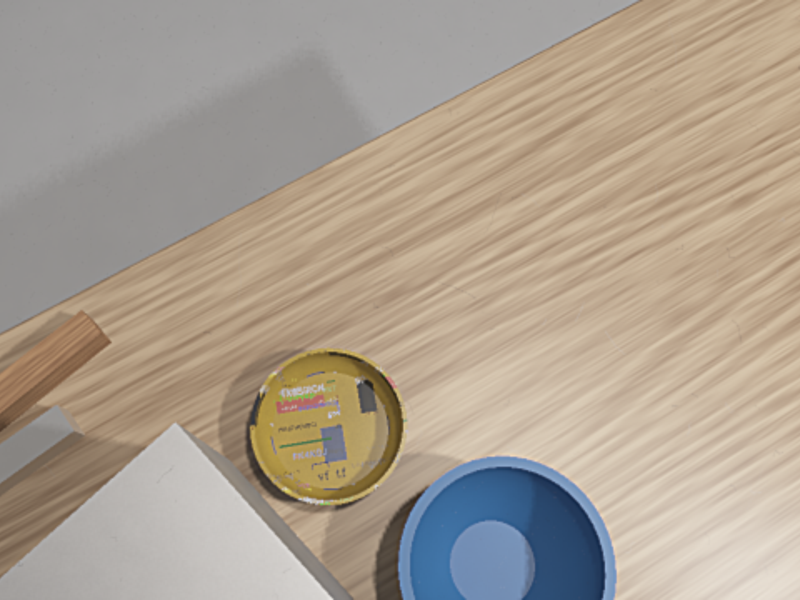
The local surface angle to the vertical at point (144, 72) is 90°.
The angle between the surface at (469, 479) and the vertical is 18°.
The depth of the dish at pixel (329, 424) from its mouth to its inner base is 0.6 in.
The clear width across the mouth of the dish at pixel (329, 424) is 2.5 in.
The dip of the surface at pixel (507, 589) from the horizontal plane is 0°.
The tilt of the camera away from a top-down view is 17°.
